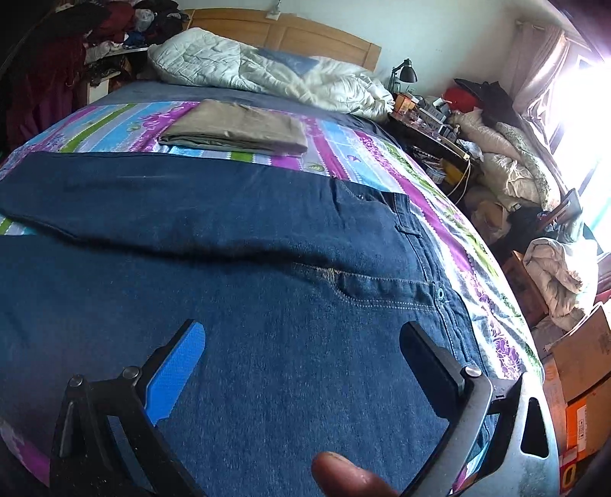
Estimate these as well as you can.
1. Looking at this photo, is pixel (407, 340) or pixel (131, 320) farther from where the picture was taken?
Pixel (131, 320).
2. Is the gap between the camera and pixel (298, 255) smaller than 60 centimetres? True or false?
True.
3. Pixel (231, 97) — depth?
78.4 centimetres.
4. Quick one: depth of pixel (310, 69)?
103.9 centimetres.
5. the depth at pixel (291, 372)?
17.1 centimetres.
